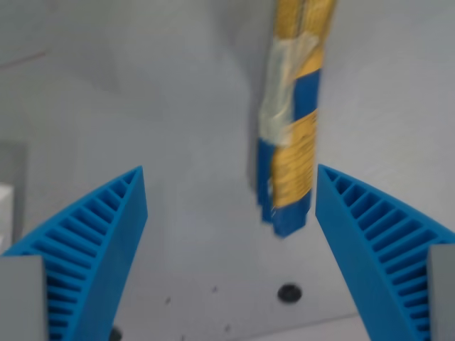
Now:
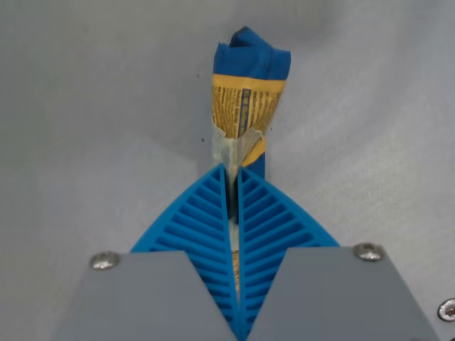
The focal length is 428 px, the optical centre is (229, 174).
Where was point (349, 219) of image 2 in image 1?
[398, 141]
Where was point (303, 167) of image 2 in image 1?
[366, 87]
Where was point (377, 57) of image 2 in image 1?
out of view
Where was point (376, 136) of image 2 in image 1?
[433, 64]
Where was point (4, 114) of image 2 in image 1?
[110, 13]
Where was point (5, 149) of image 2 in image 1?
[105, 47]
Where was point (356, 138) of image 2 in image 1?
[416, 64]
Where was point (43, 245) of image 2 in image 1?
[124, 142]
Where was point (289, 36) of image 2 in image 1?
out of view
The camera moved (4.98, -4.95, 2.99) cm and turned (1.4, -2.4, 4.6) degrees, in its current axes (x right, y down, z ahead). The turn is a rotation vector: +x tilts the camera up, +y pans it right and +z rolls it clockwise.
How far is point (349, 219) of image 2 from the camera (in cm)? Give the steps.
Match in image 1: (398, 141)
Lens distortion: small
With the camera's turn undone = (398, 141) rotated by (-1.4, 2.4, -4.6) degrees = (416, 137)
Parallax in y = 137 - 219 = -82 px
Pixels from centre = 137 - 174 = -37 px
Depth = (focal length * move down - pixels from centre * move ahead) / parallax = (428 * (-4.95) - (-37) * 2.99) / (-82) = (-2118.6 - (-110.63)) / (-82) = -2007.97 / (-82) = 24.5 cm
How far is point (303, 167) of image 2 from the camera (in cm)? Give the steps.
Match in image 1: (366, 87)
Lens distortion: small
With the camera's turn undone = (366, 87) rotated by (-1.4, 2.4, -4.6) degrees = (378, 85)
Parallax in y = 85 - 167 = -82 px
Pixels from centre = 85 - 174 = -89 px
Depth = (focal length * move down - pixels from centre * move ahead) / parallax = (428 * (-4.95) - (-89) * 2.99) / (-82) = (-2118.6 - (-266.11)) / (-82) = -1852.49 / (-82) = 22.6 cm
